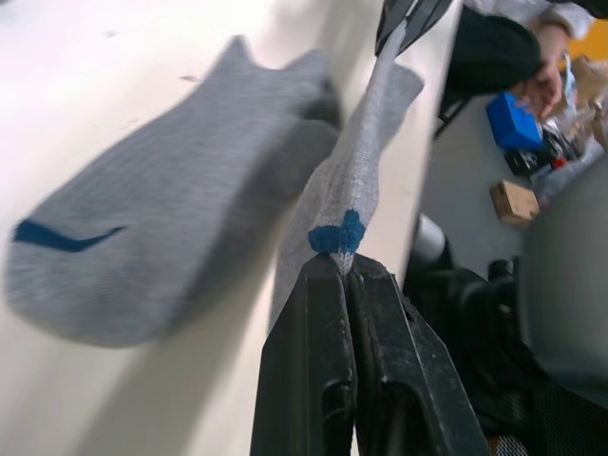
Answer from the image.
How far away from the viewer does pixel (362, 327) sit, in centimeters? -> 6.6 centimeters
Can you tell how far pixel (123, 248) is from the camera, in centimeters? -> 15.0 centimeters
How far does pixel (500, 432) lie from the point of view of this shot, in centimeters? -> 29.1 centimeters
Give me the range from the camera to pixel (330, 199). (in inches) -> 4.0 inches
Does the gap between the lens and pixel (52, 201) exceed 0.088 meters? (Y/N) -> Y
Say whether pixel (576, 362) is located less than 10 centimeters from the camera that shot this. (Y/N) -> N
